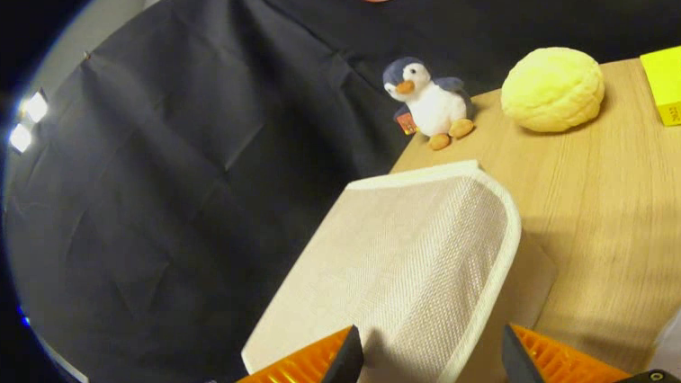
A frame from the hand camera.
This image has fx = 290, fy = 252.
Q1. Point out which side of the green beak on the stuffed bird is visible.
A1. The stuffed bird's beak is orange, not green.

Q2. Compared with the wooden table seen at (651, 194), is the round yellow bun-shaped toy seen at (553, 88) closer to the camera? (Y/N)
A2. N.

Q3. need distance the small penguin plush seen at (427, 102) to the beige woven storage box seen at (400, 275)
Round it.
A3. 0.45 meters.

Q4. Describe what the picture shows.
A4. A gripper with orange fingers is near a beige fabric object on a wooden table, with a penguin plush, a round yellow object and part of a bright yellow item further back, and black sheeting behind.

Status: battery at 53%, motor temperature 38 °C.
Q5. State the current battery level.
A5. The battery is at 53%.

Q6. What's the z-distance of the beige woven storage box seen at (400, 275) from the camera? Round it.
A6. 0.16 meters.

Q7. Which is at less depth: the spot at pixel (292, 237) or the spot at pixel (619, 223)?
A7. The spot at pixel (619, 223).

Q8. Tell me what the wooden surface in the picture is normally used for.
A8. It is a tabletop, normally used for putting things on or working at.

